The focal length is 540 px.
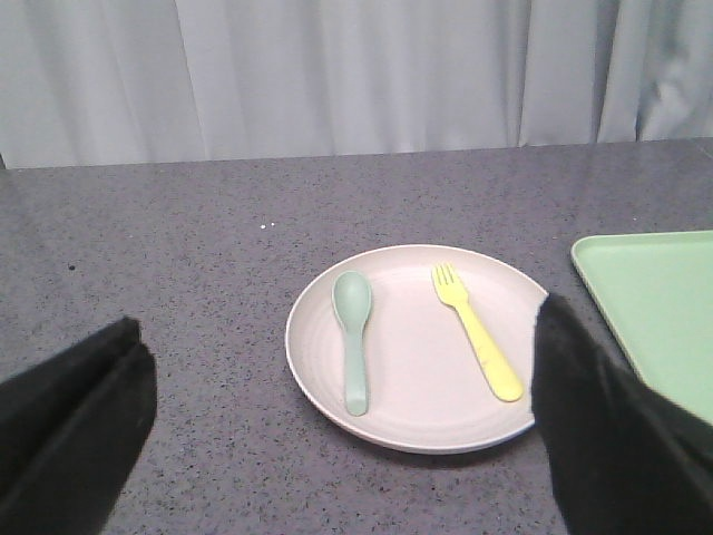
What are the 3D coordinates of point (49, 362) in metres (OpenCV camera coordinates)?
(-0.043, 0.017, 0.077)

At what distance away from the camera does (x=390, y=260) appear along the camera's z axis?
52.8cm

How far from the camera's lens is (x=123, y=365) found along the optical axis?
0.282 ft

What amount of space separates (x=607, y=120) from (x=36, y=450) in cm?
80.3

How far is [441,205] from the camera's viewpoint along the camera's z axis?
0.65 metres

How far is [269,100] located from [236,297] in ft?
1.02

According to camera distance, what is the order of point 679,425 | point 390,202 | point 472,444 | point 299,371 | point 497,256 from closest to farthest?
point 679,425 → point 472,444 → point 299,371 → point 497,256 → point 390,202

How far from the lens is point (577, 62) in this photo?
2.286 feet

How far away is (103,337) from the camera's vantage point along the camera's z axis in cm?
8.5

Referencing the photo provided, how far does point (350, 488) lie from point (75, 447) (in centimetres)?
31.7

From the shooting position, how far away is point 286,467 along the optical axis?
0.38 meters

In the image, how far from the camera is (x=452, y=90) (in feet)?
2.36

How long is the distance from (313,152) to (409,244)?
0.25m

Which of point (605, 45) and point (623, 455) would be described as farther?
point (605, 45)

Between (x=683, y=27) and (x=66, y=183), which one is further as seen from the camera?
(x=66, y=183)

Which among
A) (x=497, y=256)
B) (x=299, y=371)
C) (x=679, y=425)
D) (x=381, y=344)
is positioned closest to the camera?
(x=679, y=425)

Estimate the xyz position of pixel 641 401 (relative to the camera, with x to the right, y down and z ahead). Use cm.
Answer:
(3.8, 2.1, 7.4)

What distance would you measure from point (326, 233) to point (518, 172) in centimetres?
27.1

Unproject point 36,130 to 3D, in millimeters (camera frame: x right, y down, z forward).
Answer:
(-438, -152, 751)

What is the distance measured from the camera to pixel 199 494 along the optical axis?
361 mm

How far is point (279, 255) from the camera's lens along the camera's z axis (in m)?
0.58

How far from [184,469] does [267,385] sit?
87mm

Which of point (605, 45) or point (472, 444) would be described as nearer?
point (472, 444)
